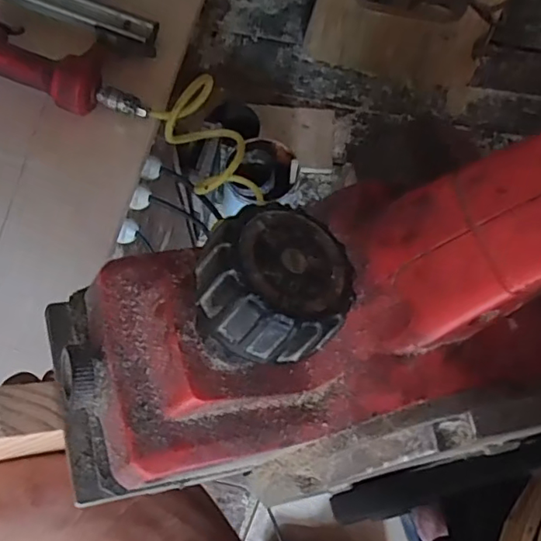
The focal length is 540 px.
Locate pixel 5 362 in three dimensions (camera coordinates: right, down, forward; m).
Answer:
(-0.252, 0.088, 0.495)

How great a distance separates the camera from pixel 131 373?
164 mm

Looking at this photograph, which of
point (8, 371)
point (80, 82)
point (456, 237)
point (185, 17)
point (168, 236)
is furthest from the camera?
point (168, 236)

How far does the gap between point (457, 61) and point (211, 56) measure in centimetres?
70.3

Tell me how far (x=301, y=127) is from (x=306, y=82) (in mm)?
199

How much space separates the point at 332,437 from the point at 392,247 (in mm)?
62

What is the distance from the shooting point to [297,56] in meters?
1.721

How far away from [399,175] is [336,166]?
0.173m

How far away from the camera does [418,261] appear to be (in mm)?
160

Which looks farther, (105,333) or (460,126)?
(460,126)

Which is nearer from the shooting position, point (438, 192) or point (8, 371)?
point (438, 192)

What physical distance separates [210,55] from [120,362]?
1673mm

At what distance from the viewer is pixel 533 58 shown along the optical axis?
1.758m

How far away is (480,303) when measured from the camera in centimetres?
15.0

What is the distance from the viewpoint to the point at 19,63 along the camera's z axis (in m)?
0.571

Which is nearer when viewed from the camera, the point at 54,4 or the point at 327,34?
the point at 54,4

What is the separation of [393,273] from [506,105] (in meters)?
1.741

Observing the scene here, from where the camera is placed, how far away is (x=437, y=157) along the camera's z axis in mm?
1576

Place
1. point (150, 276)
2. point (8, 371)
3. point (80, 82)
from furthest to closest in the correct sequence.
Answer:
point (80, 82) > point (8, 371) > point (150, 276)

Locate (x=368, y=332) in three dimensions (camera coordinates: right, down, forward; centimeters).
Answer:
(3.0, 1.9, 16.8)

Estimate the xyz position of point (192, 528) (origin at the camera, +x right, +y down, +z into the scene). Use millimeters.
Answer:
(-31, 105, 212)

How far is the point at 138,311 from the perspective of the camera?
174 millimetres

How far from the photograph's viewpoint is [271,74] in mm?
1696
